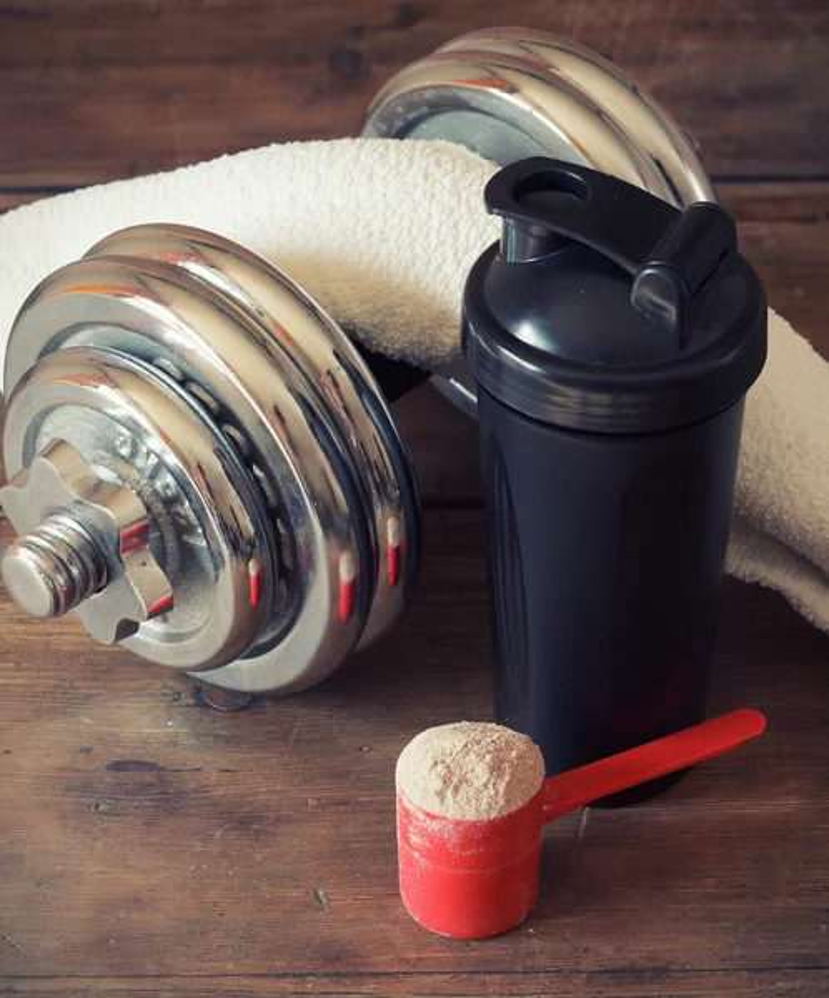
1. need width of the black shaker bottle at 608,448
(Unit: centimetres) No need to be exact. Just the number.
8
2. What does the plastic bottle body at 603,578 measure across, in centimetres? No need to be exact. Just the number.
8
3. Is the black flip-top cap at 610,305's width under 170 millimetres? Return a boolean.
True
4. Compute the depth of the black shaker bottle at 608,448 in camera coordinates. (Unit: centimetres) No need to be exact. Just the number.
75
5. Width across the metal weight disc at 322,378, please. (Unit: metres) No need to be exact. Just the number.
0.14
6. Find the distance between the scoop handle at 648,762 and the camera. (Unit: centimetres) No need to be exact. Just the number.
81
